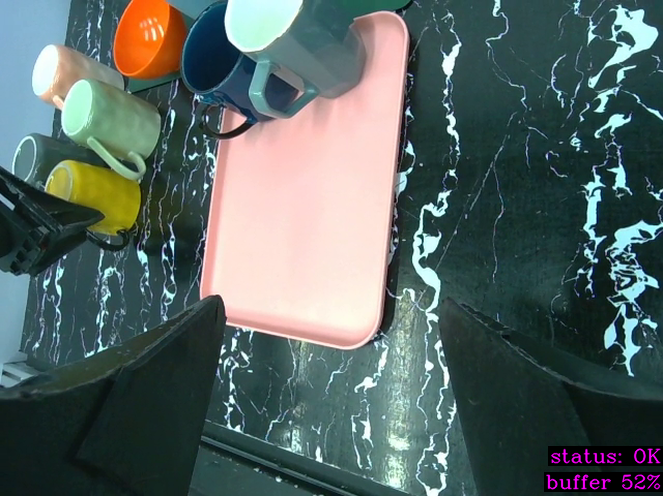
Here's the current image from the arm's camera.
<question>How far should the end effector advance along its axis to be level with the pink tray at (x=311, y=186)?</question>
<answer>22.5 centimetres</answer>
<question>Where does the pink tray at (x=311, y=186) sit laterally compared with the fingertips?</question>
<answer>Left 2.1 centimetres</answer>
